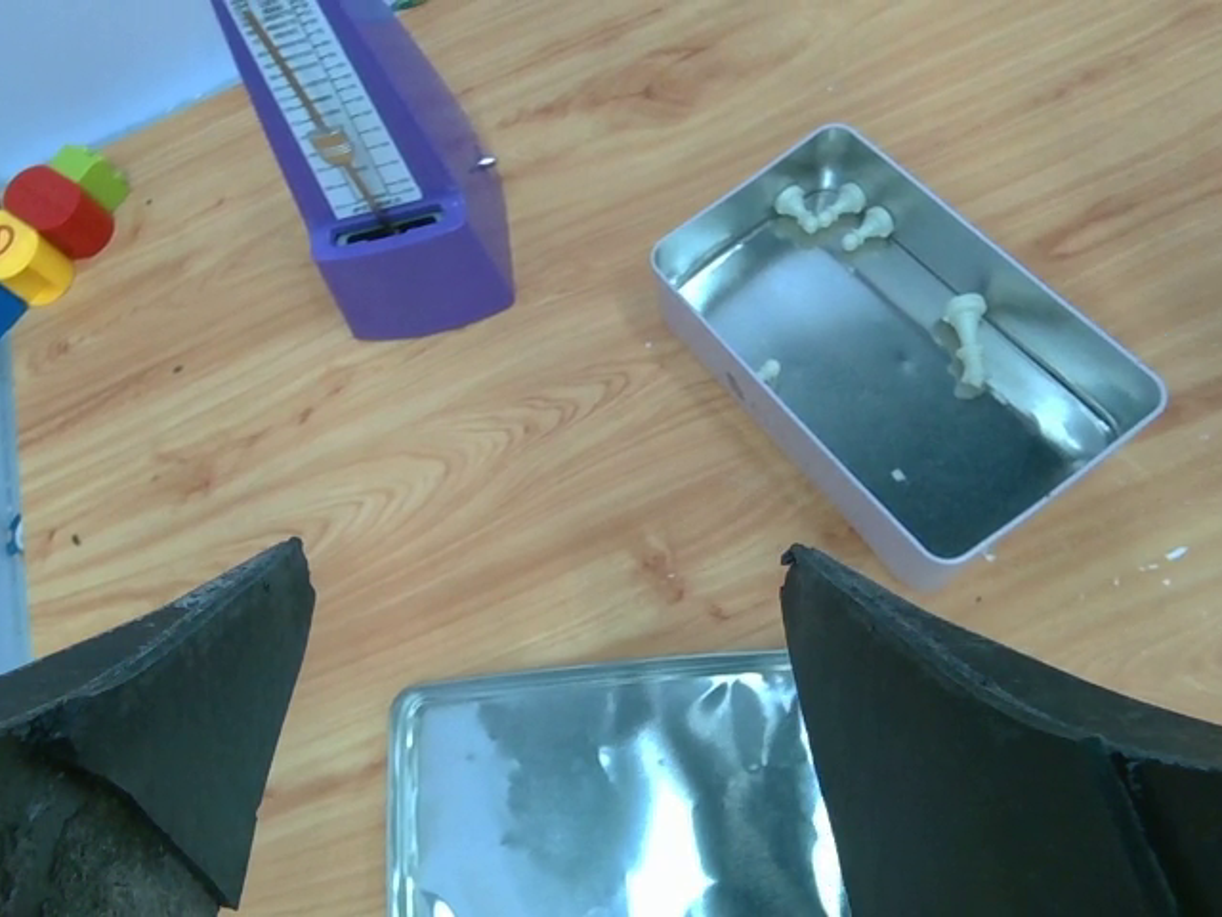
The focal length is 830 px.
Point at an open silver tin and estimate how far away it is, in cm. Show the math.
Position in the image: (871, 404)
Opposite edges: (754, 175), (1051, 502)
Apparent span = √((1051 − 754)² + (502 − 175)²) = 442 px
Actual span ≈ 19.8 cm
Distance from the camera = focal length × actual span ÷ apparent span = 830 × 19.8 ÷ 442 = 37.2 cm
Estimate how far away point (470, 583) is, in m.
0.394
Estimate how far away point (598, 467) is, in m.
0.401
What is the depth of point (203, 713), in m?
0.102
